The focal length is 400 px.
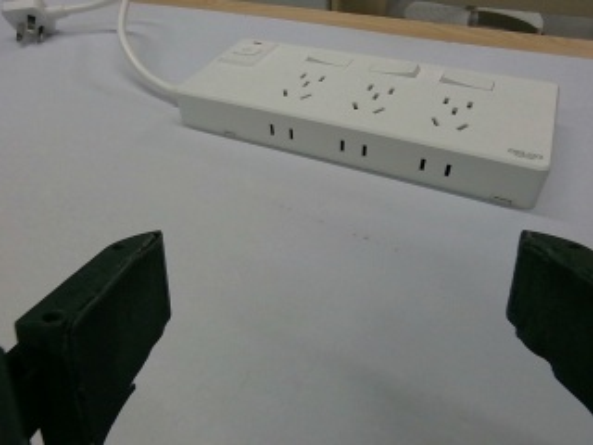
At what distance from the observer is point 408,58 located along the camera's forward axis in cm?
31.9

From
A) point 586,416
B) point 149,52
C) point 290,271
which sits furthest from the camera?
point 149,52

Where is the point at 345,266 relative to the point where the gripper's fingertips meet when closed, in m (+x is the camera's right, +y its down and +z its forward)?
(0.011, 0.012, 0.063)

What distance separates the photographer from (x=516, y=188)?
0.615 ft

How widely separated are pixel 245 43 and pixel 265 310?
0.21 meters

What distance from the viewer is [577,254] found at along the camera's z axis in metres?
0.08

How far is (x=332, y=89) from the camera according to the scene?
0.24 meters

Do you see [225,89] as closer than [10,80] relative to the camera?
Yes

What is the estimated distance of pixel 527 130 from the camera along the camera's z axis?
7.76 inches

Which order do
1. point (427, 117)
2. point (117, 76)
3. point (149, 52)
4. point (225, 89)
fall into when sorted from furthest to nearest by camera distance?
1. point (149, 52)
2. point (117, 76)
3. point (225, 89)
4. point (427, 117)

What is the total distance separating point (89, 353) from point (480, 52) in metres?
0.35

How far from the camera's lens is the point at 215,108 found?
0.24 m

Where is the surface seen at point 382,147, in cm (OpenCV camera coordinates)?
(4.5, -3.9, 20.8)

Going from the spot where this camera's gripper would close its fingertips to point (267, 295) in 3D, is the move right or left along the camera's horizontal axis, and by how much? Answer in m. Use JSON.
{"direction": "left", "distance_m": 0.022}

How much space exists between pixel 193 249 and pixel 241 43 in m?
0.18

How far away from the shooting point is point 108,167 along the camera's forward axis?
0.24 metres

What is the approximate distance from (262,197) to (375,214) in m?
0.06

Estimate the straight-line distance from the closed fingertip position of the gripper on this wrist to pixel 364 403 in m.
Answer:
0.06

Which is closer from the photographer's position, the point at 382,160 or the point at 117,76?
the point at 382,160

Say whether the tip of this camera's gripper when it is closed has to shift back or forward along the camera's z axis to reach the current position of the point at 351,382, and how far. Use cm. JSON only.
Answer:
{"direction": "forward", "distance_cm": 2.7}

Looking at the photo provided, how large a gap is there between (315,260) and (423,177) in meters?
0.07

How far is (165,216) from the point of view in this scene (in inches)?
8.07

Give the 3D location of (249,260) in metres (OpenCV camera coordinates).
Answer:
(-0.021, 0.017, 0.181)

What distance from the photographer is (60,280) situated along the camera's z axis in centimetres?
17.9

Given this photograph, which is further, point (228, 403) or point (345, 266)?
point (345, 266)

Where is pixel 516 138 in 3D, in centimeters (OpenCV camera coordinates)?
(10.7, -4.1, 19.3)

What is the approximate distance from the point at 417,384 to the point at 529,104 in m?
0.16
